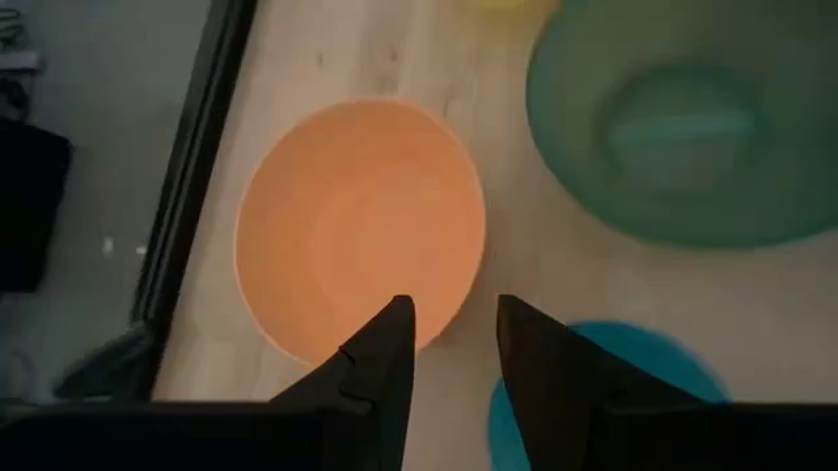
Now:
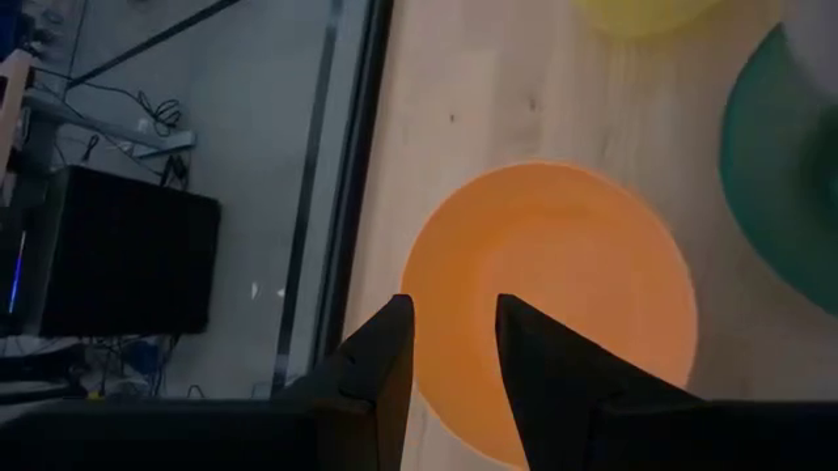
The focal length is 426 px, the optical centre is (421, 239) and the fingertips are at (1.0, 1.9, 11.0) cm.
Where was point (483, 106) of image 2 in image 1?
[349, 52]
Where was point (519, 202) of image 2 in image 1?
[366, 141]
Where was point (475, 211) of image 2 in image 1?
[324, 146]
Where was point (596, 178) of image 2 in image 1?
[435, 123]
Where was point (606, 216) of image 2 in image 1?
[438, 160]
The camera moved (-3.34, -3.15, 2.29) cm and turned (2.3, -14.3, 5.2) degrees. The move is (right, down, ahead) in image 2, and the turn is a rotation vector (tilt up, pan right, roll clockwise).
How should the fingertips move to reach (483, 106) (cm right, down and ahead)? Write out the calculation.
Match in image 1: (349, 52)
Lens distortion: small
Corrected for the turn = (349, 52) rotated by (-2.3, 14.3, -5.2) degrees = (441, 77)
Shift in x = 441 − 483 = -42 px
Pixels from centre = 441 − 421 = 20 px
Depth = (focal length × move right − pixels from centre × move ahead) ÷ shift = (426 × (-3.34) − 20 × 2.29) ÷ (-42) = (-1422.84 − 45.8) ÷ (-42) = -1468.64 ÷ (-42) = 35.0 cm
Right of the camera = (x − centre x) × depth ÷ focal length = (483 − 421) × 35.0 ÷ 426 = 5.1 cm
Down from the camera = (y − centre y) × depth ÷ focal length = (106 − 239) × 35.0 ÷ 426 = -10.9 cm
From the fingertips = (right, down, depth) − fingertips = (5.1, -10.9, 35.0) − (1.0, 1.9, 11.0) = (4.1, -12.8, 24.0) cm
If I closed now, would that point be between the fingertips? no
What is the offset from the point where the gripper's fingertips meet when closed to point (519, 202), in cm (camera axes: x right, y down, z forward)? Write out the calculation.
Match in image 1: (366, 141)
Lens distortion: small
Corrected for the turn = (366, 141) rotated by (-2.3, 14.3, -5.2) degrees = (465, 160)
Shift in x = 465 − 519 = -54 px
Pixels from centre = 465 − 421 = 44 px
Depth = (focal length × move right − pixels from centre × move ahead) ÷ shift = (426 × (-3.34) − 44 × 2.29) ÷ (-54) = (-1422.84 − 100.76) ÷ (-54) = -1523.6 ÷ (-54) = 28.2 cm
Right of the camera = (x − centre x) × depth ÷ focal length = (519 − 421) × 28.2 ÷ 426 = 6.5 cm
Down from the camera = (y − centre y) × depth ÷ focal length = (202 − 239) × 28.2 ÷ 426 = -2.4 cm
From the fingertips = (right, down, depth) − fingertips = (6.5, -2.4, 28.2) − (1.0, 1.9, 11.0) = (5.5, -4.3, 17.2) cm
If I closed now, would that point be between the fingertips? no
